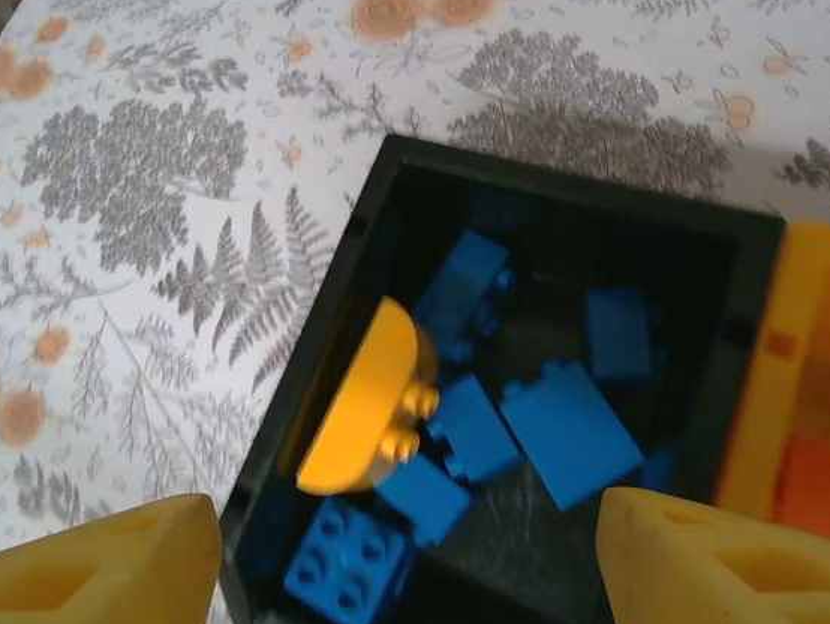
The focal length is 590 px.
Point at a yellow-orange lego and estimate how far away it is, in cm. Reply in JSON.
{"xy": [364, 437], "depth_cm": 17.6}
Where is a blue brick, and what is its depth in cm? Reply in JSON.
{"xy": [348, 569], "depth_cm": 18.9}
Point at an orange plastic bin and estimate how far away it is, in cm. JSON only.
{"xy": [802, 446], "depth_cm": 16.7}
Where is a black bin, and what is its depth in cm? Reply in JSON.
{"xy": [511, 581], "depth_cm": 21.3}
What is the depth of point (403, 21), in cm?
30.6
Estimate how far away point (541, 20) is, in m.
0.284
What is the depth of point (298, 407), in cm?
17.6
